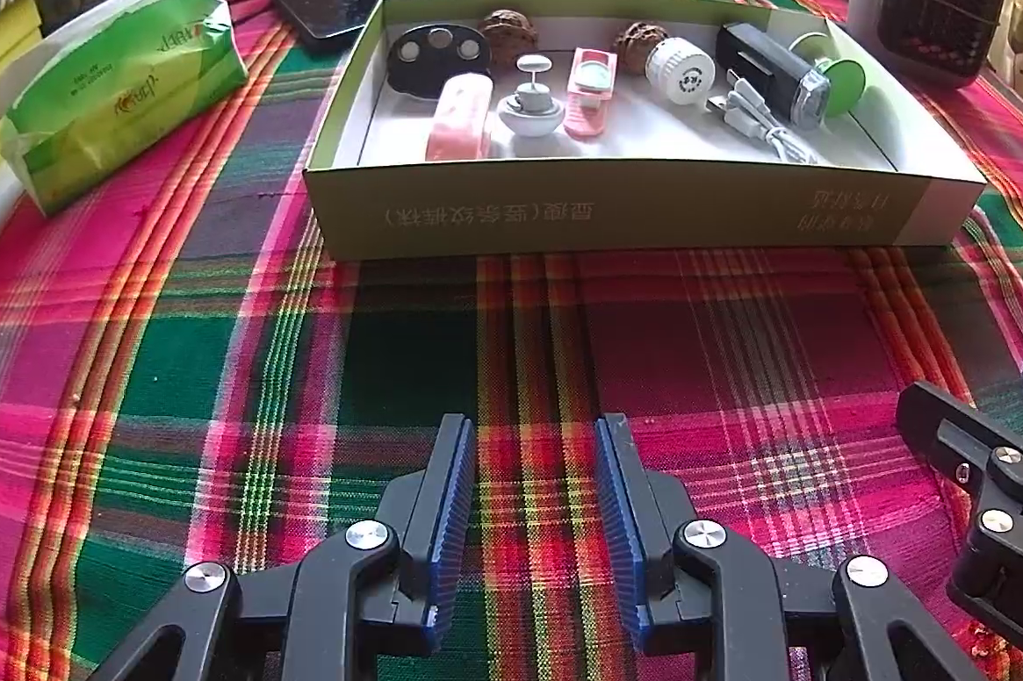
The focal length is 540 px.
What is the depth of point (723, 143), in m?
0.210
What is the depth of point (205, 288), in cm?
15.8
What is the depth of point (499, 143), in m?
0.202
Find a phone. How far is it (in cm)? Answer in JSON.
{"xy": [325, 9], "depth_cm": 28.9}
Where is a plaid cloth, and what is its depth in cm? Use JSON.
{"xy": [160, 381], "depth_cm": 13.5}
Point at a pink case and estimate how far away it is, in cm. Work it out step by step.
Pixel: (462, 111)
Opposite edges: (433, 115), (488, 120)
Apparent size = √((488 − 433)² + (120 − 115)²) = 55 px
True size ≈ 1.8 cm
Depth = focal length × true size ÷ apparent size = 540 × 1.8 ÷ 55 = 17.7 cm
